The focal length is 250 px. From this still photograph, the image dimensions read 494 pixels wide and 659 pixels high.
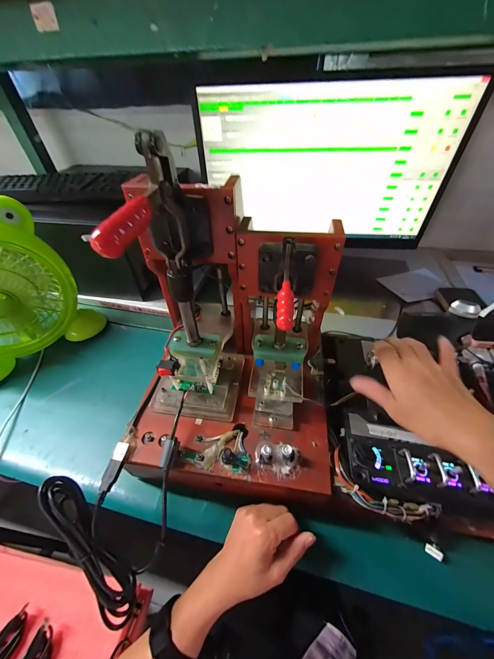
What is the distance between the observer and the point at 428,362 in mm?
254

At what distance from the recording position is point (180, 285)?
255 mm

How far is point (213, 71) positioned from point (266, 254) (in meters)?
0.576

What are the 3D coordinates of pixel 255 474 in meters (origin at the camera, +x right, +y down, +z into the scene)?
(0.010, 0.160, 0.282)

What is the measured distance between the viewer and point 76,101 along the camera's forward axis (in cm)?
67.9

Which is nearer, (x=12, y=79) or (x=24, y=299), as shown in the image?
(x=24, y=299)

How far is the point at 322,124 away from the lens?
46.5cm

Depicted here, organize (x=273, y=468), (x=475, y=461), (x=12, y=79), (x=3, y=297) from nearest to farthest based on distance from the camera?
(x=475, y=461) < (x=273, y=468) < (x=3, y=297) < (x=12, y=79)

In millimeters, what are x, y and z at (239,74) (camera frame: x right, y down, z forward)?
(-17, -553, 552)

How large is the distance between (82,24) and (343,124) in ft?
1.313

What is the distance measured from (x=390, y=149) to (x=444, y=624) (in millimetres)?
756

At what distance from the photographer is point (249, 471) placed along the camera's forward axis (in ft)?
0.927

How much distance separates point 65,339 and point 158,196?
0.484 meters

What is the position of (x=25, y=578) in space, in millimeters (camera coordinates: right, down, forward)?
(-383, 430, 439)

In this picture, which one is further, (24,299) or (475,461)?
(24,299)

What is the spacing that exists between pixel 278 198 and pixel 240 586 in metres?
0.660

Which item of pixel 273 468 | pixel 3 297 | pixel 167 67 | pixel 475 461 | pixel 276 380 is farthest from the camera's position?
pixel 167 67

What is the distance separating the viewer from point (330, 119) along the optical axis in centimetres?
45.7

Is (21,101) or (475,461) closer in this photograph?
(475,461)

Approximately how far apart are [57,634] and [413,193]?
985 millimetres

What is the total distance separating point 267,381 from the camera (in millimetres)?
328

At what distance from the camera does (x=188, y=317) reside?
0.291 metres

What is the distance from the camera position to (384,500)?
0.273 m
